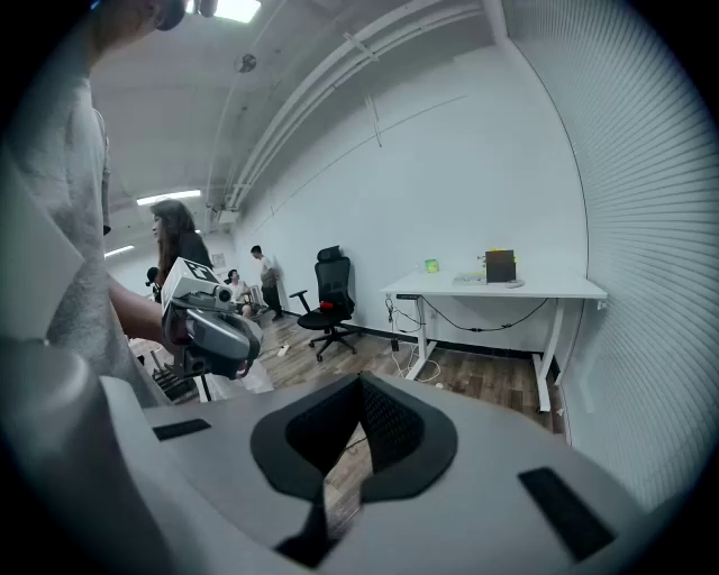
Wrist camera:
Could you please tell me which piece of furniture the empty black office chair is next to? The black office chair is next to a white desk.
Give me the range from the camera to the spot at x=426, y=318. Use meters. 1.534m.
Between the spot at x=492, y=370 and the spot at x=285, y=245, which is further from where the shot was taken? The spot at x=285, y=245.
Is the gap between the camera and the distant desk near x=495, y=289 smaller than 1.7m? Yes.
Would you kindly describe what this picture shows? A fisheye view from a gripper shows a white-walled room with a desk, a black office chair and several people on the left, one of them close to the camera with a handheld device.
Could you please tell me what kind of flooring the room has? Wood-look plank flooring
